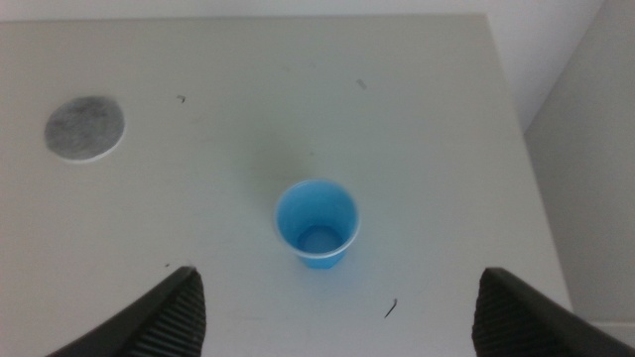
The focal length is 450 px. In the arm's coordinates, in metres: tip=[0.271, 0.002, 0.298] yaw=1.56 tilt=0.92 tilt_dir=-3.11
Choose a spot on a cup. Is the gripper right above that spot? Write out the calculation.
Cup: pixel (316, 209)
Going straight down, the gripper lands: below the image
Offset right in the image ≈ -0.021 m
Offset up in the image ≈ 0.161 m
Image right, in the arm's axes = (cos(yaw), sin(yaw)) = (cos(1.56), sin(1.56)) = (0.011, 1.000)
Image up, in the arm's axes = (-sin(yaw), cos(yaw)) = (-1.000, 0.011)
Move = offset right × image right + offset up × image up = -0.021 × (0.011, 1.000) + 0.161 × (-1.000, 0.011) = (-0.161, -0.019) m
New position = tip + move = (0.271, 0.002) + (-0.161, -0.019) = (0.110, -0.017) m
Distance to move = √((-0.161)² + (-0.019)²) = 0.162 m
Lined up (within 0.02 m)? 0.162 ≥ 0.02, so no
